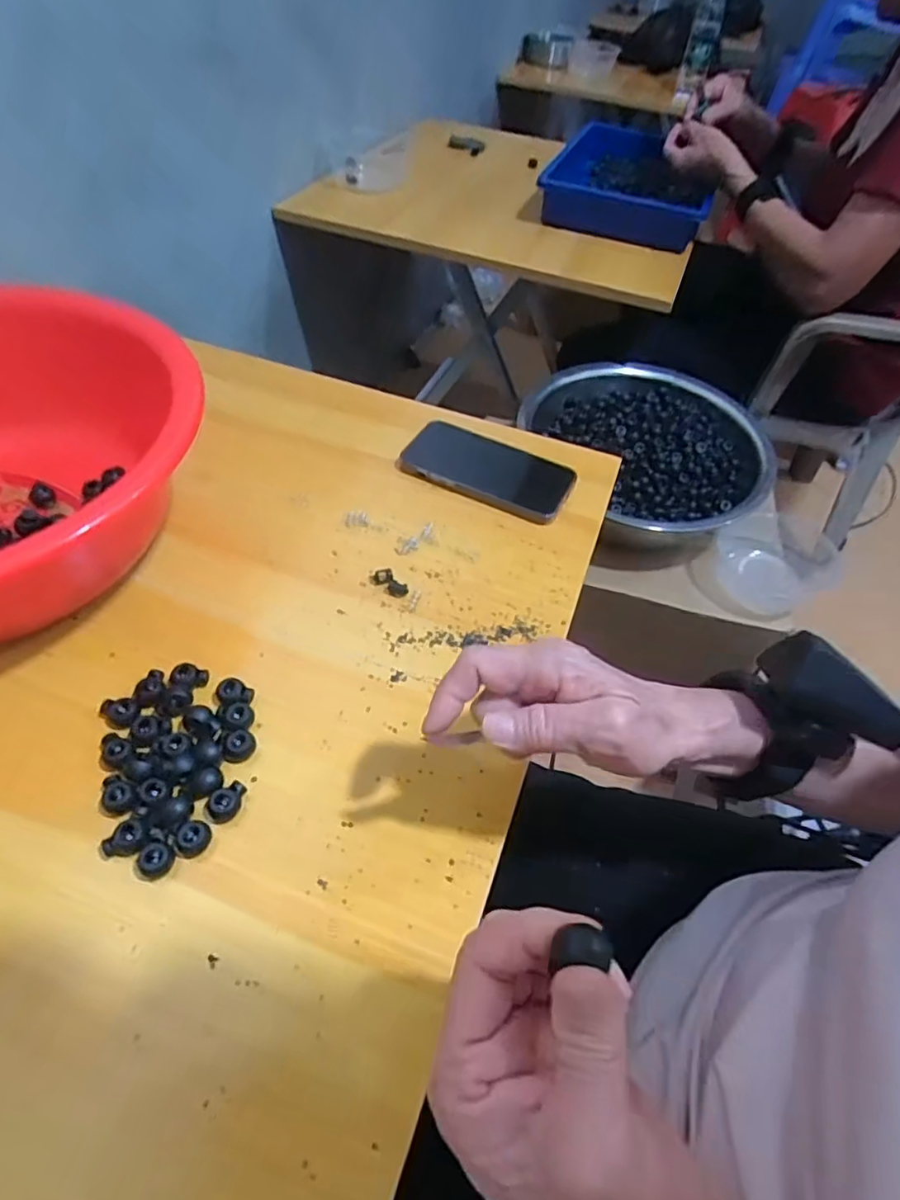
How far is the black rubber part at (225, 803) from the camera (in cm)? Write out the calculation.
Edge pixels: (242, 783), (210, 820)
Actual span across the view: about 2.7 cm
Span in pixels = sqrt((242 - 210)^2 + (820 - 783)^2) = 49 px
Focal length: about 610 px
Depth = focal length * actual span / span in pixels = 610 * 2.7 / 49 = 33.6 cm
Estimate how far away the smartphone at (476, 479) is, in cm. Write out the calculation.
Edge pixels: (409, 442), (565, 501)
Actual span across the view: about 15.0 cm
Span in pixels = sqrt((565 - 409)^2 + (501 - 442)^2) = 167 px
Depth = focal length * actual span / span in pixels = 610 * 15.0 / 167 = 54.8 cm
